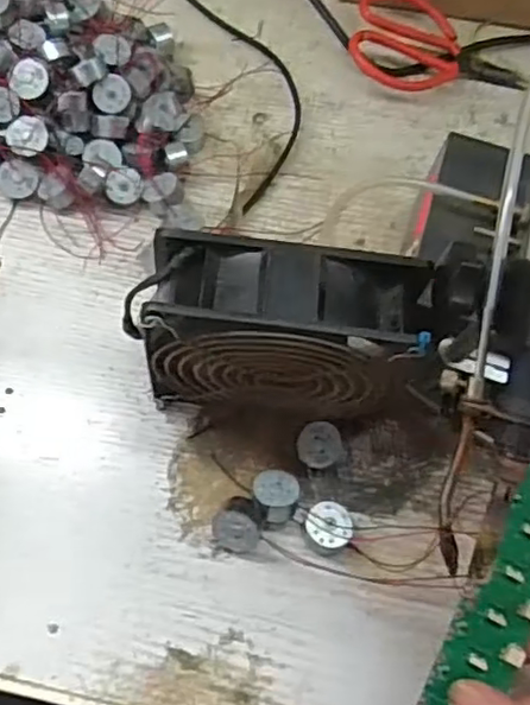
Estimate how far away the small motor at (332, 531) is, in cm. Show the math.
Endpoints: (328, 500), (328, 554)
Physical size ≈ 2.7 cm
Apparent size = 554 − 500 = 54 px
Focal length ≈ 720 px
Depth = focal length × physical size / apparent size = 720 × 2.7 / 54 = 36.0 cm
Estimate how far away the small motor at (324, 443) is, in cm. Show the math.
Endpoints: (295, 446), (344, 446)
Physical size ≈ 2.6 cm
Apparent size = 344 − 295 = 49 px
Depth = focal length × physical size / apparent size = 720 × 2.6 / 49 = 38.2 cm
